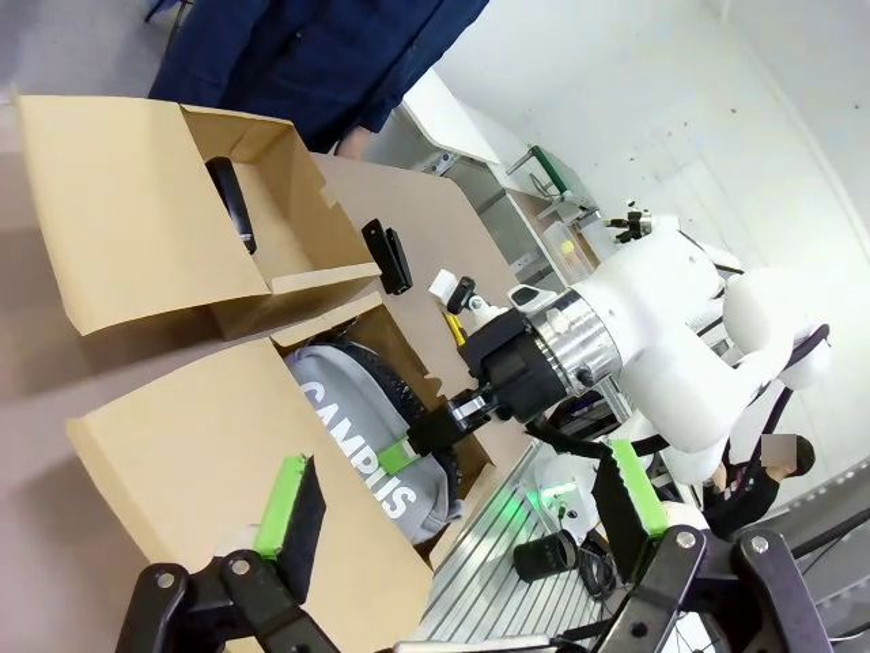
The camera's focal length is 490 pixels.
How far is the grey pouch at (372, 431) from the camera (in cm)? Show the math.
True size ~ 20.3 cm
Endpoints: (312, 346), (441, 528)
Apparent size = sqrt((441 - 312)**2 + (528 - 346)**2) = 223 px
Depth = focal length * true size / apparent size = 490 * 20.3 / 223 = 44.6 cm
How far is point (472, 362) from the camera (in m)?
0.43
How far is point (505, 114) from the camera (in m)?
3.30
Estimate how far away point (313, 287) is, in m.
0.45
